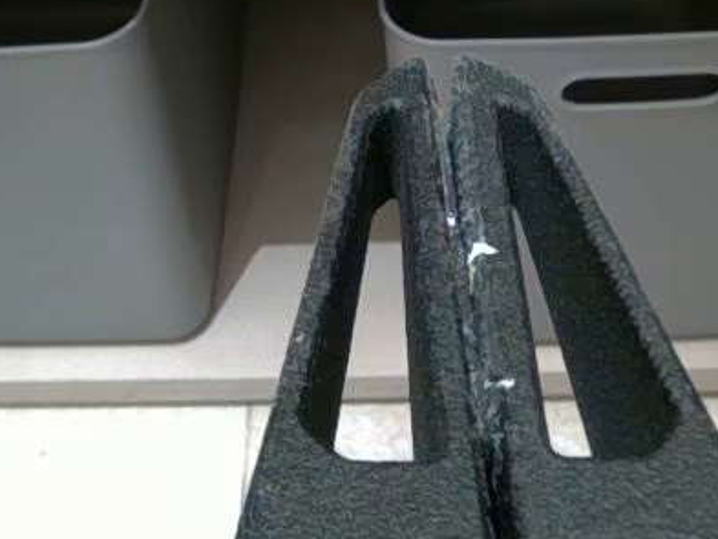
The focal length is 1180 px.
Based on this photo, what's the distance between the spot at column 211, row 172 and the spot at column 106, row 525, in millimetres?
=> ~238 millimetres
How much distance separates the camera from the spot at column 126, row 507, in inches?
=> It's 31.3 inches away.
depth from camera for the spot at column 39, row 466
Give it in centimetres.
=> About 81.3 centimetres from the camera.
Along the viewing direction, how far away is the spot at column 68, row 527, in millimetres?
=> Maybe 787 millimetres.
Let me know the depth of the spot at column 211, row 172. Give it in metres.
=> Estimated at 0.784 metres.
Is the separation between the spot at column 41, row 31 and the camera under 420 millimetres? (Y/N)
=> N.
